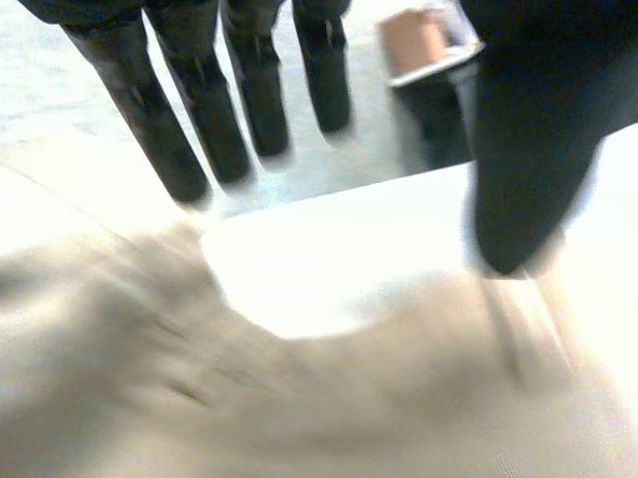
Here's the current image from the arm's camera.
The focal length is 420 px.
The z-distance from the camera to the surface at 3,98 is 62.2 cm.
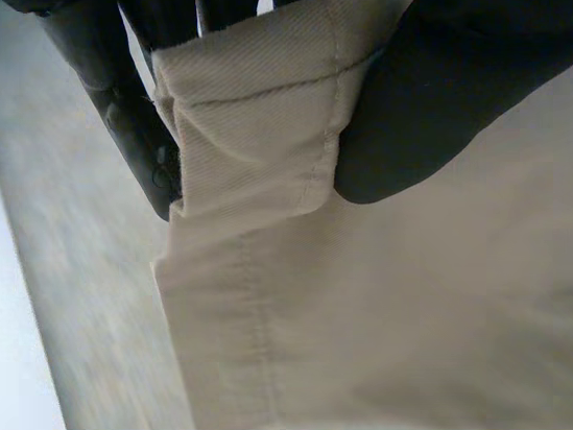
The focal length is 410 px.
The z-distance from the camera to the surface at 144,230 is 60.8 cm.
